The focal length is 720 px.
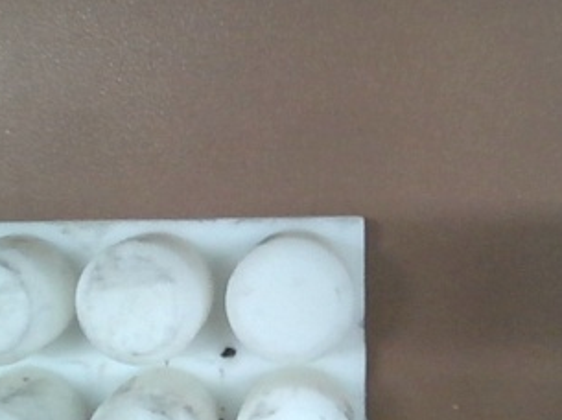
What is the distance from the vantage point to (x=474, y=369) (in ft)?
0.545

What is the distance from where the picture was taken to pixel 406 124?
6.42 inches

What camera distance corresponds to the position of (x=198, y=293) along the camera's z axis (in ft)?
0.506

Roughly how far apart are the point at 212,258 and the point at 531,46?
3.43 inches

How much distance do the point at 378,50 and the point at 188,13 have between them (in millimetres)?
44

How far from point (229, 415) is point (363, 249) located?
0.052 metres

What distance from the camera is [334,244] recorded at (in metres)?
0.163

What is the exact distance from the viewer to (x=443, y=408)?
0.168m

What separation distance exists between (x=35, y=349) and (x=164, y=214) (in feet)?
0.136

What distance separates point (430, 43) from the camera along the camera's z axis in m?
0.161

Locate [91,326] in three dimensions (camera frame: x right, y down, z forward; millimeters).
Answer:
(-40, 25, 151)

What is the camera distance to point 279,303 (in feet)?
0.487

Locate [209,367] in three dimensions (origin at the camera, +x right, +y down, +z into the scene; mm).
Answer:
(-17, 38, 170)

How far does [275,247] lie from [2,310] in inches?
2.32

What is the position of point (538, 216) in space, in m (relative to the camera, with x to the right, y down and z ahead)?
(0.059, 0.002, 0.162)

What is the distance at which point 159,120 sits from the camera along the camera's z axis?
0.167 m

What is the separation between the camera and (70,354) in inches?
6.68
